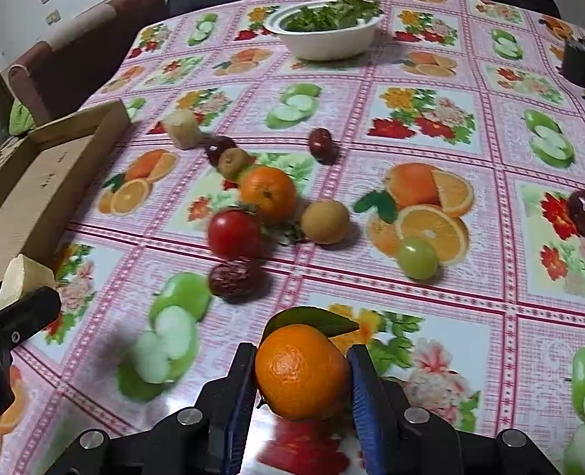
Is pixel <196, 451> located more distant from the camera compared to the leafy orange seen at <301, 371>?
no
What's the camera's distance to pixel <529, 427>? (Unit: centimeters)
I'd say 10.7 centimeters.
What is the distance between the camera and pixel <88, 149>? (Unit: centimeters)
Maybe 29.1 centimeters.
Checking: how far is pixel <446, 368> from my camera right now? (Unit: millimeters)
The camera is 138 millimeters from pixel <446, 368>.
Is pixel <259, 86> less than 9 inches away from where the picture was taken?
no
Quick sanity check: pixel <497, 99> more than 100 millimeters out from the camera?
yes
